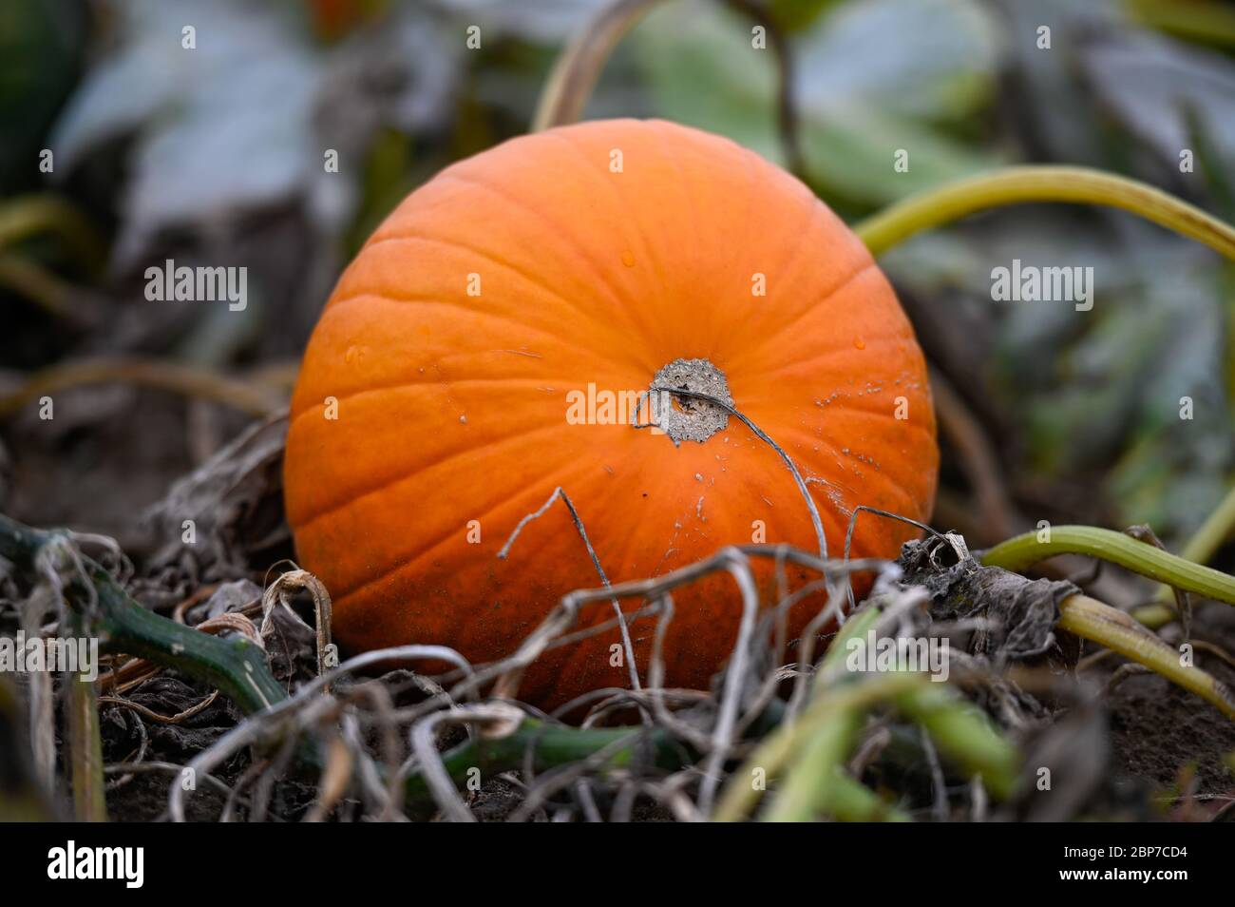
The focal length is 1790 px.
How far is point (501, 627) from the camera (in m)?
0.59
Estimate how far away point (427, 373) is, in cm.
60.1
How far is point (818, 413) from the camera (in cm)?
61.2
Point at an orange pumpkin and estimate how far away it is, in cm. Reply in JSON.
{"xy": [552, 377], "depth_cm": 59.6}
